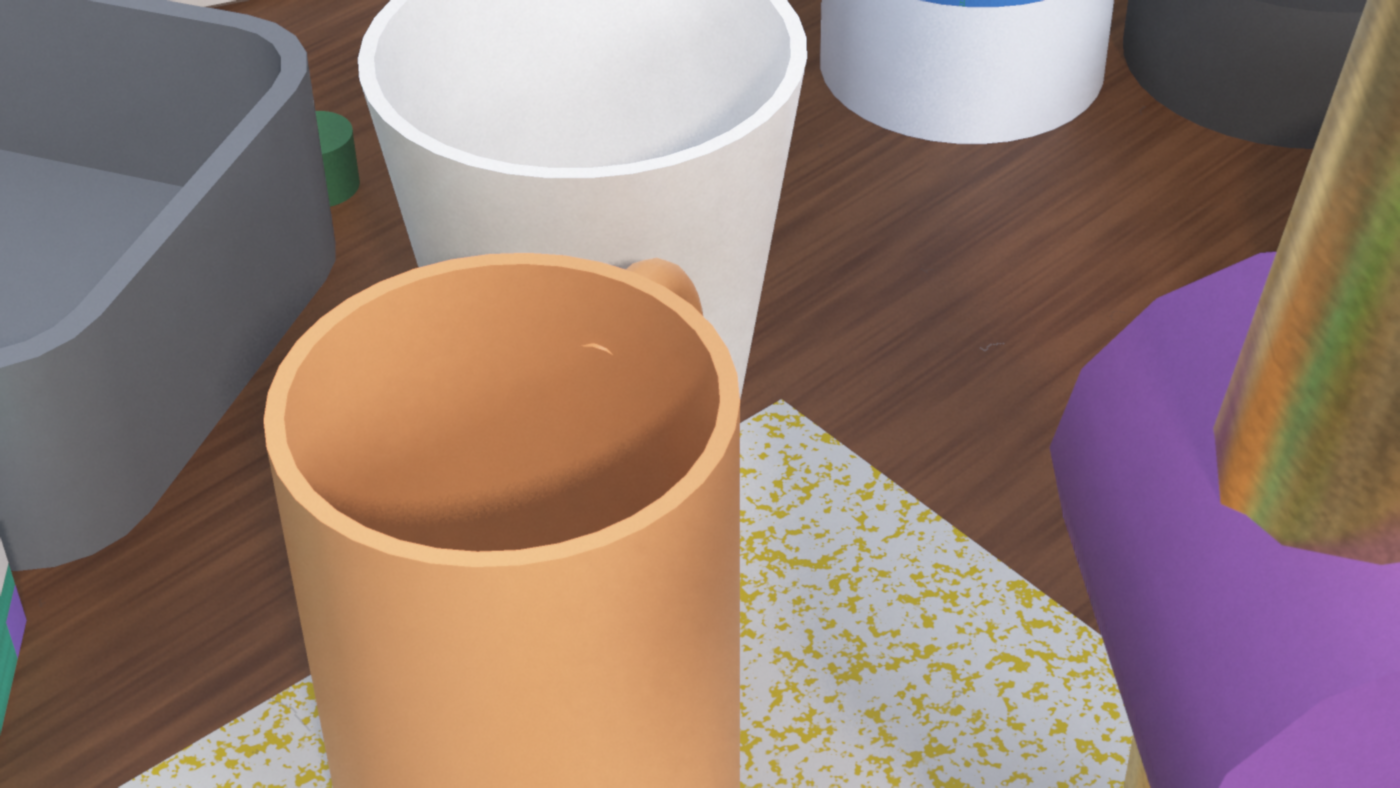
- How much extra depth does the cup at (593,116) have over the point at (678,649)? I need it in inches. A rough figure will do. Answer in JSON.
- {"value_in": 6}
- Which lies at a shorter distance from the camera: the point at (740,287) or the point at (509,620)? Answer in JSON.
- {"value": "point at (509,620)"}
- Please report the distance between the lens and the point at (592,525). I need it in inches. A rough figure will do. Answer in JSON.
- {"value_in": 15}
